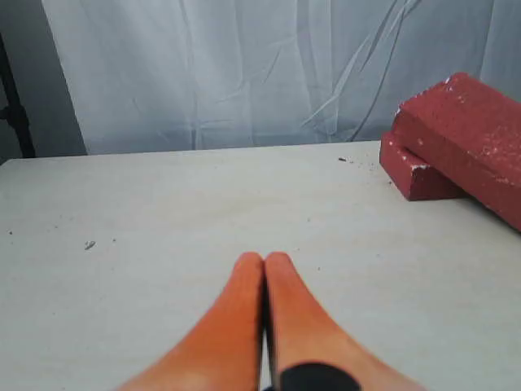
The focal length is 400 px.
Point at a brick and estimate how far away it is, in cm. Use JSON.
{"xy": [461, 125], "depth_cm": 47.4}
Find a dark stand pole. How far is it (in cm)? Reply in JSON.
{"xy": [15, 114], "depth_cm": 72.5}
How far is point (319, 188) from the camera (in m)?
0.57
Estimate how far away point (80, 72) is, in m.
0.70
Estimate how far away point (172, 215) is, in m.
0.52
